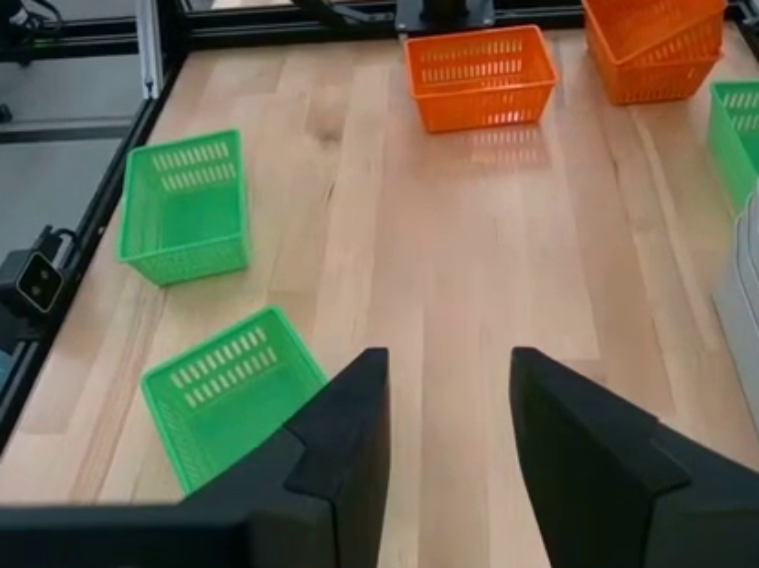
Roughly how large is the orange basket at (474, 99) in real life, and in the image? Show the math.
Actual span ≈ 16.4 cm
Edge pixels: (411, 87), (555, 70)
Apparent span = √((555 − 411)² + (87 − 70)²) = 145 px
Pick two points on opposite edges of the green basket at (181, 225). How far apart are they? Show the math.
Actual span ≈ 11.6 cm
Edge pixels: (123, 212), (244, 204)
Apparent span = √((244 − 123)² + (212 − 204)²) = 121 px
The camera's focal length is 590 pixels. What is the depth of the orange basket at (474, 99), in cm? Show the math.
Depth = focal length × actual span ÷ apparent span = 590 × 16.4 ÷ 145 = 66.7 cm
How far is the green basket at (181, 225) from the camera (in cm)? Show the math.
Depth = focal length × actual span ÷ apparent span = 590 × 11.6 ÷ 121 = 56.6 cm
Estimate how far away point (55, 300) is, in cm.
53.9
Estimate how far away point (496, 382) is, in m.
0.465
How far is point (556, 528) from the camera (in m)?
0.090
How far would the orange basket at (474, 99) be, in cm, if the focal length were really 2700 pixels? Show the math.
Depth = focal length × actual span ÷ apparent span = 2700 × 16.4 ÷ 145 = 305.4 cm
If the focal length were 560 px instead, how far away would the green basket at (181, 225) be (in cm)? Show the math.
Depth = focal length × actual span ÷ apparent span = 560 × 11.6 ÷ 121 = 53.7 cm
